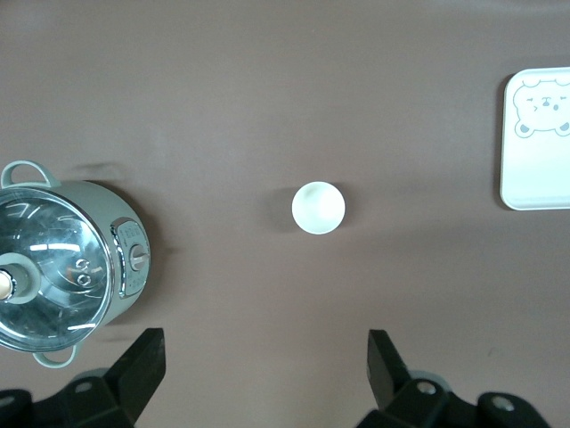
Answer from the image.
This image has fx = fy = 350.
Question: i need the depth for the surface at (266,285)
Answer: 61.0 centimetres

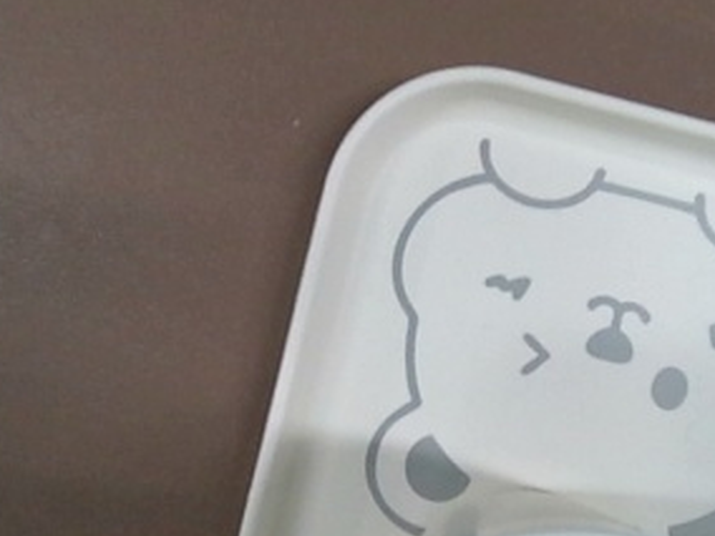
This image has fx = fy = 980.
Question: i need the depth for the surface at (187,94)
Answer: 22.6 centimetres

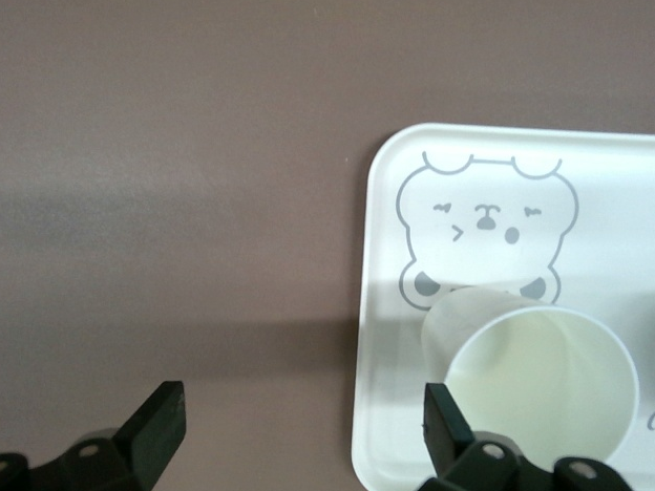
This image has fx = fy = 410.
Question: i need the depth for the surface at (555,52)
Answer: 22.2 centimetres

